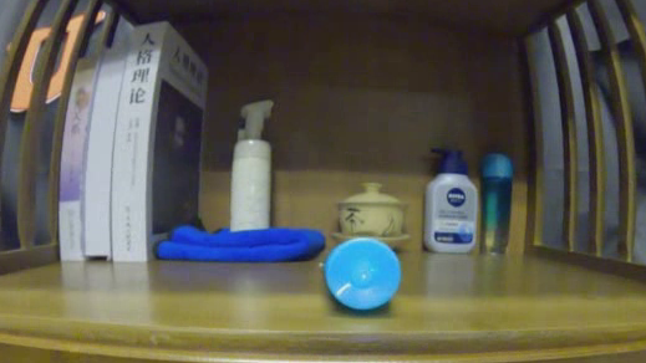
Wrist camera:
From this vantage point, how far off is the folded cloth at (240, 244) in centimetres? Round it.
33 cm
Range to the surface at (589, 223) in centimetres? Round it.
34 cm
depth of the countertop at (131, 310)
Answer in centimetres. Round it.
15 cm
